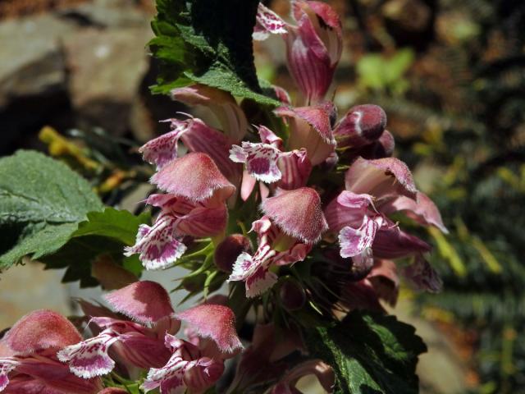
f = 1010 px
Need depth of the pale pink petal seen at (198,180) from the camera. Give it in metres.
Somewhere near 0.20 m.

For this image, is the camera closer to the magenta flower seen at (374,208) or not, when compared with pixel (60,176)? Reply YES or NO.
YES.

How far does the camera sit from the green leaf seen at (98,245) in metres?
Close to 0.22 m.

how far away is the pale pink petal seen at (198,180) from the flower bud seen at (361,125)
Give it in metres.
0.04 m

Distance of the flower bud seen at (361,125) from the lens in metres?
Around 0.22 m.

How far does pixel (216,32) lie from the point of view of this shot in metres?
Roughly 0.21 m.

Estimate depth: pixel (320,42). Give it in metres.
Around 0.22 m.

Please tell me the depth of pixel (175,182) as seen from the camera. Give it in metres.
About 0.20 m from the camera.

